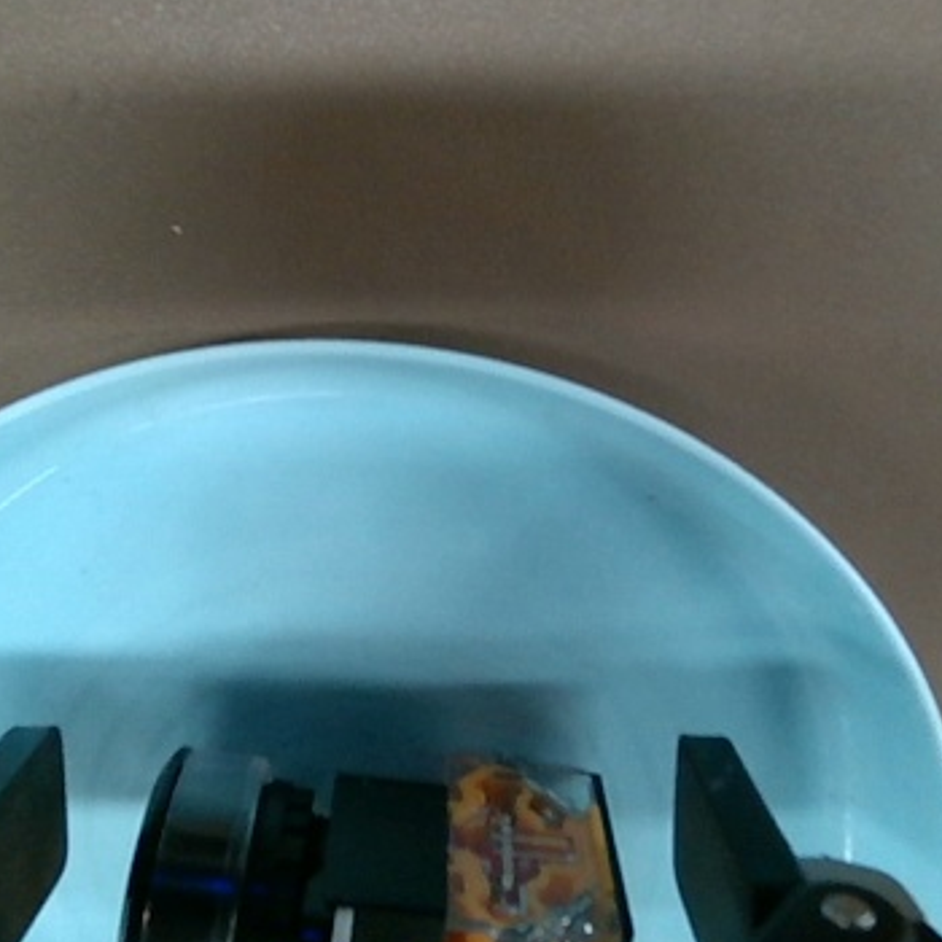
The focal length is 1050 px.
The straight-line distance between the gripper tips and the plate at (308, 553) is 3.7 centimetres.
